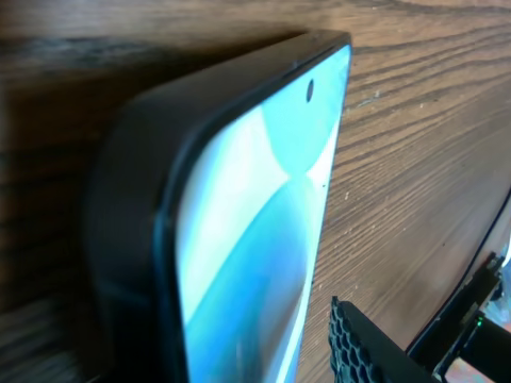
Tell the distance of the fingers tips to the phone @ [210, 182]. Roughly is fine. 2 inches
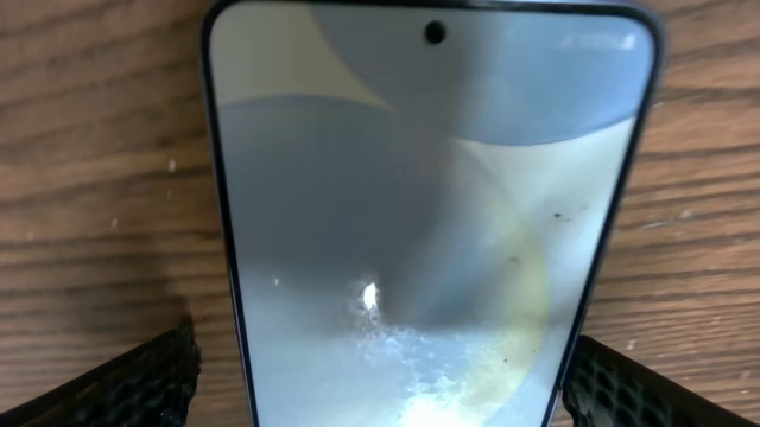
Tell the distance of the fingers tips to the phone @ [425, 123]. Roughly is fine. 2 inches
